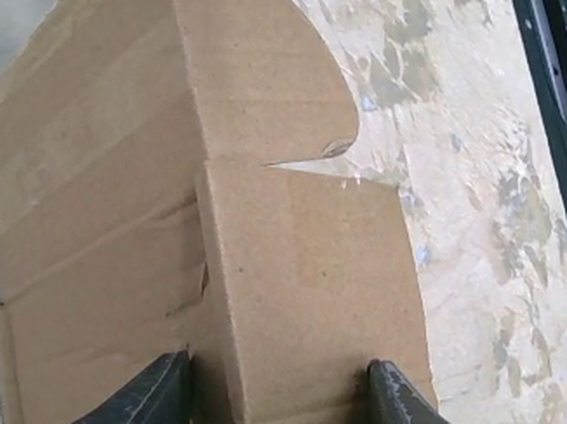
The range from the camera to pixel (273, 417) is 4.9 inches.
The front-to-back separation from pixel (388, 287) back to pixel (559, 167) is 9.1 inches.
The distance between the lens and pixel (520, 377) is 12.4 inches.
